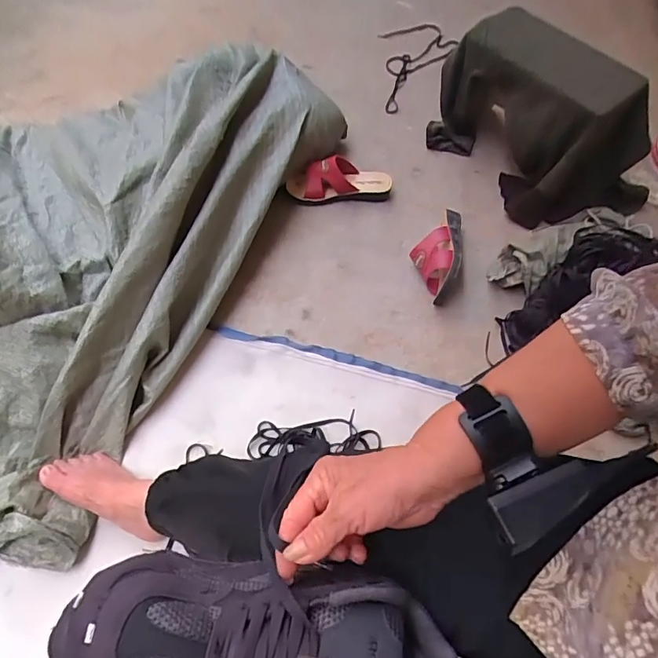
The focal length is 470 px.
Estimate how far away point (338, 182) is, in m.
0.992
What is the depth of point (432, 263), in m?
0.891
